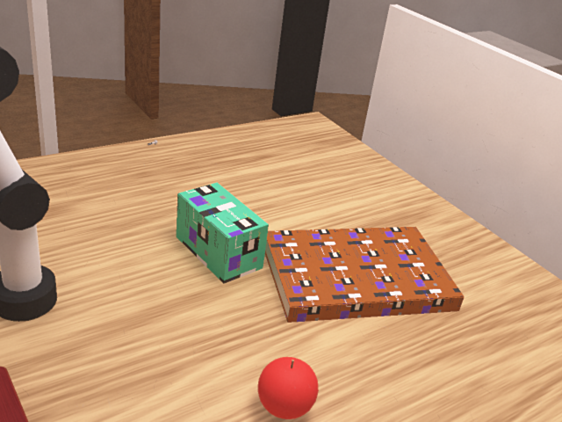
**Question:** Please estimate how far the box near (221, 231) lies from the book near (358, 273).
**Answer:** Roughly 0.188 m in a straight line.

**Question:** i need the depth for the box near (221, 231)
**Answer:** The box near (221, 231) sits about 0.780 m away.

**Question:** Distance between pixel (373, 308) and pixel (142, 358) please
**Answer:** About 0.285 m apart.

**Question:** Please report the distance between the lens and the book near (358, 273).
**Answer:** Maybe 0.821 m.

